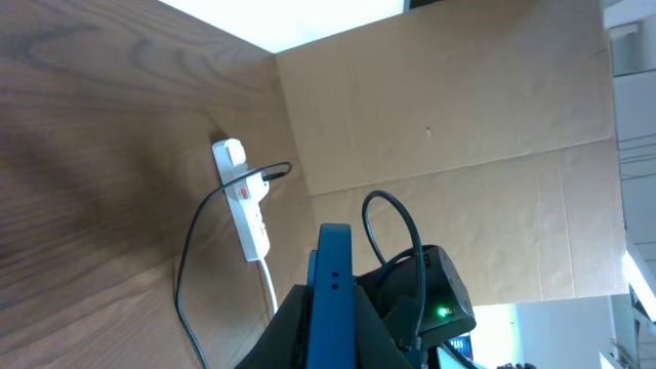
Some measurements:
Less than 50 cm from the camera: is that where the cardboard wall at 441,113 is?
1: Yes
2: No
2
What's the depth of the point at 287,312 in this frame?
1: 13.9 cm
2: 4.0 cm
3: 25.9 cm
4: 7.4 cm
4
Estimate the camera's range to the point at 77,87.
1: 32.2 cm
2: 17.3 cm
1
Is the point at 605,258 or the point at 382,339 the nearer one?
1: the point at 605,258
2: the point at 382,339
2
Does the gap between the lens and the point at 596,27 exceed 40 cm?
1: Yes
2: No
1
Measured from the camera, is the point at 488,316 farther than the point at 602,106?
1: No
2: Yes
2
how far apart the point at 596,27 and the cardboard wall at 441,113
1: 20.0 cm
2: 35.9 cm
2
